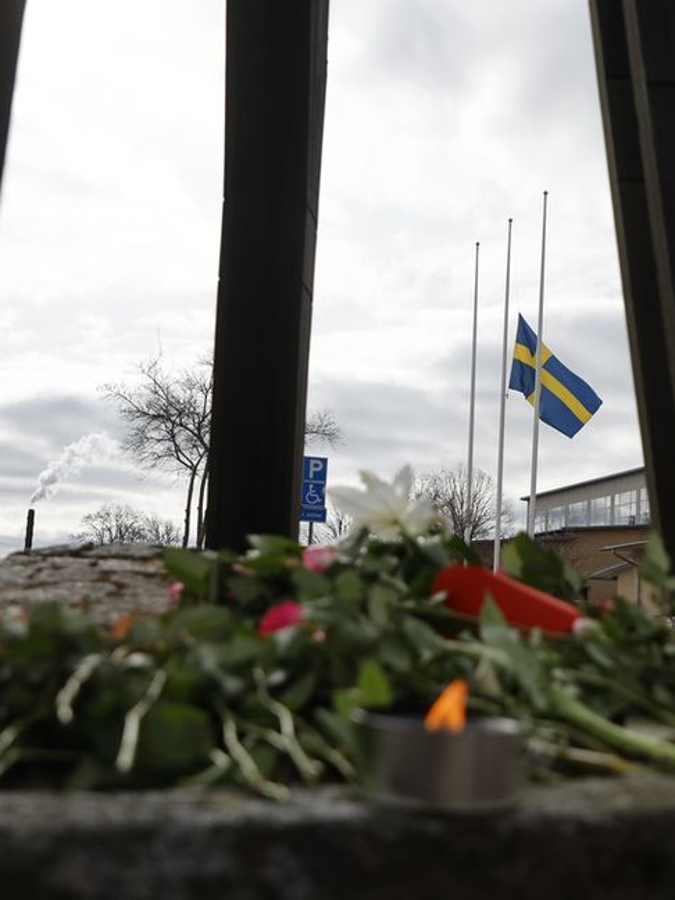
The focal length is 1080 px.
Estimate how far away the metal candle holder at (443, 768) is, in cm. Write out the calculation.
Opposite edges: (363, 761), (525, 767)
Actual span: about 16.9 cm
Span in pixels = sqrt((525 - 363)^2 + (767 - 761)^2) = 162 px
Depth = focal length * actual span / span in pixels = 1080 * 16.9 / 162 = 112.7 cm
